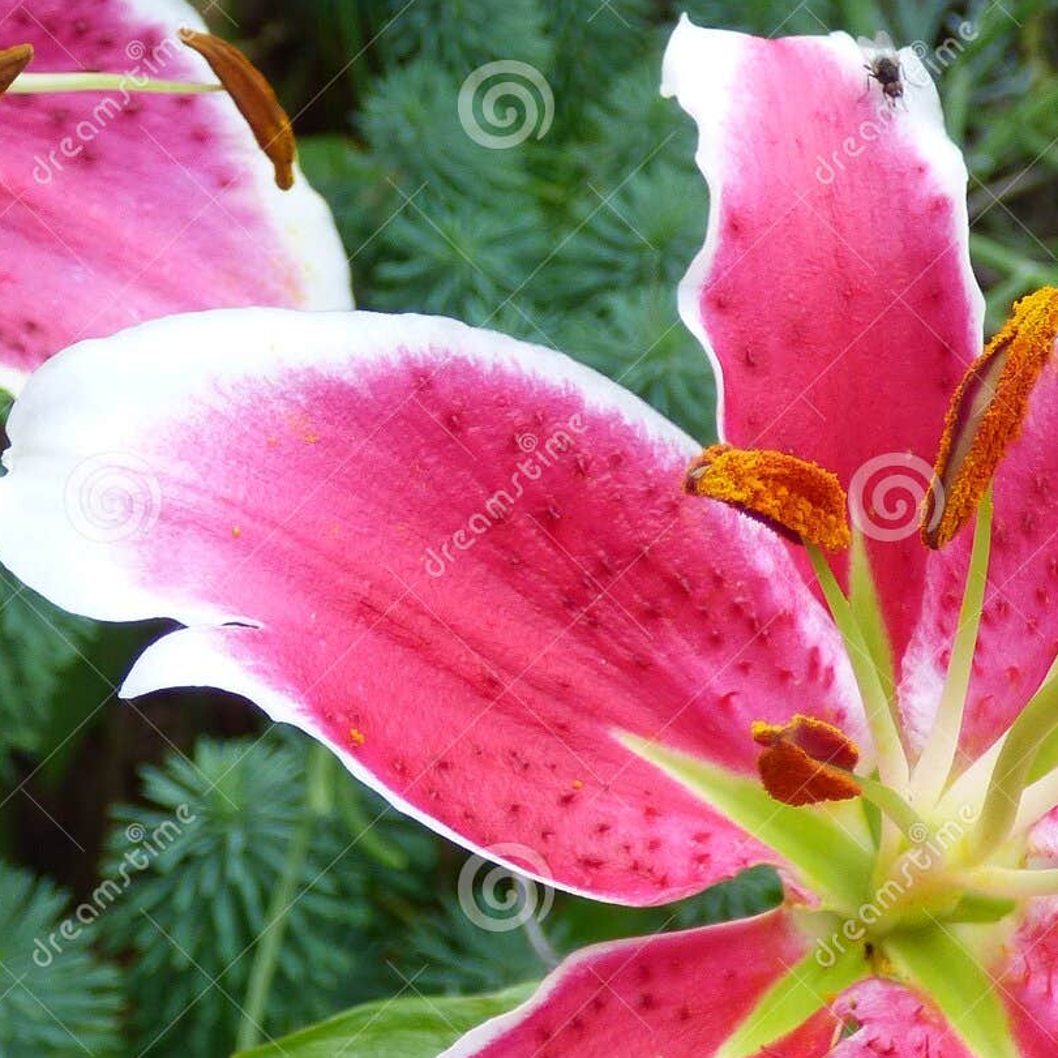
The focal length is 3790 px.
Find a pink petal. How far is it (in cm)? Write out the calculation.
Location: (428, 570)
Opposite edges: (25, 398), (851, 723)
Apparent span = √((851 - 25)² + (723 - 398)²) = 888 px
Physical span ≈ 6.9 cm
Depth = focal length × physical span / apparent span = 3790 × 6.9 / 888 = 29.4 cm
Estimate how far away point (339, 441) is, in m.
0.291
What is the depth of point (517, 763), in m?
0.298
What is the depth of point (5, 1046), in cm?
36.5
